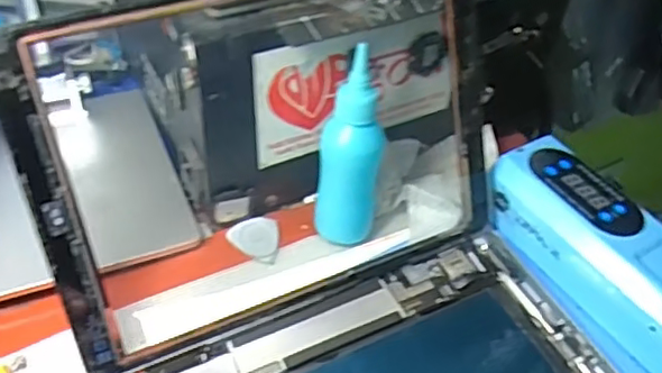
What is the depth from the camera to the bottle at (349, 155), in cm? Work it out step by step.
Edges: (359, 42), (344, 245)
Actual span across the line of sight: about 11.2 cm
Span in pixels = sqrt((359 - 344)^2 + (245 - 42)^2) = 204 px
Focal length: about 670 px
Depth = focal length * actual span / span in pixels = 670 * 11.2 / 204 = 36.8 cm
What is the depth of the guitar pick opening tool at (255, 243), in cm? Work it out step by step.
Edges: (225, 237), (279, 237)
Actual span across the line of sight: about 3.2 cm
Span in pixels = 279 - 225 = 54 px
Depth = focal length * actual span / span in pixels = 670 * 3.2 / 54 = 39.7 cm
